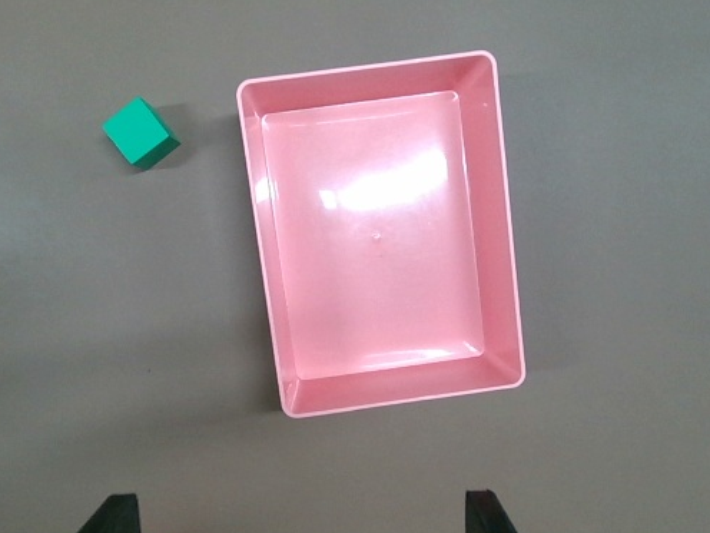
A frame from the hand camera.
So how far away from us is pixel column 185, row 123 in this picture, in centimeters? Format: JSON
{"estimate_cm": 60.6}

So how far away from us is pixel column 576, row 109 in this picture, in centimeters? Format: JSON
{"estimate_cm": 63.2}

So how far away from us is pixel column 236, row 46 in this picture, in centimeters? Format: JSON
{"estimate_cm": 60.5}

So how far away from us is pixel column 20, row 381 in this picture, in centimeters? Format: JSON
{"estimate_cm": 61.2}

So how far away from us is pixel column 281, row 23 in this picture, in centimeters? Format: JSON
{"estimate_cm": 60.6}

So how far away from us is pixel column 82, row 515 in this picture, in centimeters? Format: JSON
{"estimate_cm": 62.5}

